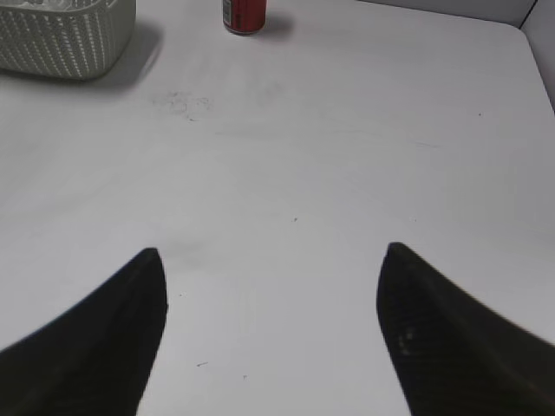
Q1. How far into the scene is point x=519, y=315, counting from the camera (centimetres)?
A1. around 34.1 centimetres

Q2. Give the depth of point x=362, y=347 relative to the camera. In centimetres, please.
A2. around 31.7 centimetres

Q3. Does the gap between the lens and point x=249, y=159 exceed 90 centimetres?
A3. no

Q4. Please estimate how far point x=362, y=347 lies from point x=3, y=216. In centimetres, please.
A4. around 31.1 centimetres

Q5. Report the depth difference of point x=417, y=63 with respect to point x=3, y=216. In centimetres, please.
A5. around 16.5 centimetres

